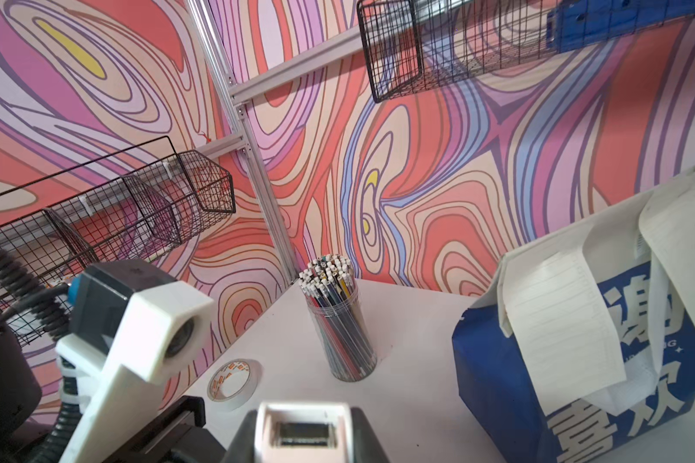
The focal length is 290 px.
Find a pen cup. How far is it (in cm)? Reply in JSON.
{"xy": [340, 321], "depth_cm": 43.2}
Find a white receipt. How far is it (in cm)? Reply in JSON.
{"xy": [556, 309], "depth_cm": 22.9}
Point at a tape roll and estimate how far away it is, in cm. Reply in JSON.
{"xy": [233, 383], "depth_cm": 56.3}
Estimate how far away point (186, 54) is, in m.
0.611
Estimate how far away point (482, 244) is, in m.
0.523
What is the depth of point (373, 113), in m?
0.527
